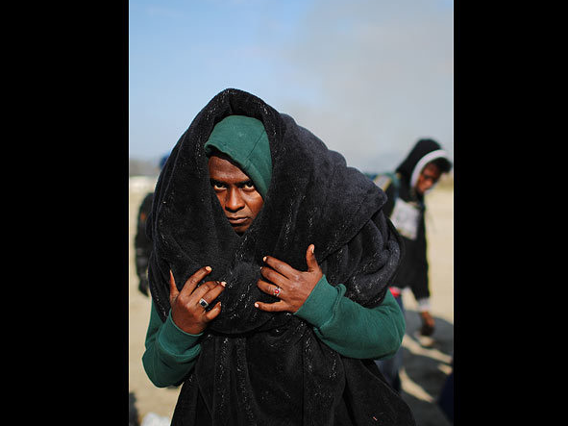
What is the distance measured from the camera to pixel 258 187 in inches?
51.2

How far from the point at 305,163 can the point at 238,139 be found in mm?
203

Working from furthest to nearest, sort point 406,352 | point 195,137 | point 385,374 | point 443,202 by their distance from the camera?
1. point 443,202
2. point 406,352
3. point 385,374
4. point 195,137

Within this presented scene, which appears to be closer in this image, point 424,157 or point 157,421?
point 157,421

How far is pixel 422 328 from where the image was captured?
5604mm

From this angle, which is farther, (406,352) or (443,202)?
(443,202)

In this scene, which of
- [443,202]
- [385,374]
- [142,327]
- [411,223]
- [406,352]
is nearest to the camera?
[385,374]

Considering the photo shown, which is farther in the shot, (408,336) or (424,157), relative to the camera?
(408,336)

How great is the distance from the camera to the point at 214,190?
135 centimetres

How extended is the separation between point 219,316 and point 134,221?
17.1 metres

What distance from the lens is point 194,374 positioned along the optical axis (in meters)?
1.41

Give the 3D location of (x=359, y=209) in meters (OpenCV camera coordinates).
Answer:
(0.23, -0.01, 1.35)

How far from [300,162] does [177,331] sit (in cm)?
60

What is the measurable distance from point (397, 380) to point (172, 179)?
9.49 feet

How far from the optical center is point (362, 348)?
1318mm

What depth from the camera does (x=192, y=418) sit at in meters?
1.41

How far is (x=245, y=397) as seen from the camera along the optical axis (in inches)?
51.8

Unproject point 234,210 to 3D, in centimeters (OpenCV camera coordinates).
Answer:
(-15, -1, 131)

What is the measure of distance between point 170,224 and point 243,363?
1.56ft

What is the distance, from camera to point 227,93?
1305 millimetres

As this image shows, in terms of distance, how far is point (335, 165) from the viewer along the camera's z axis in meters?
1.39

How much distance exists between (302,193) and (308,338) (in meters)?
0.44

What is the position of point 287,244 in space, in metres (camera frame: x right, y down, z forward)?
(0.01, 0.09, 1.26)
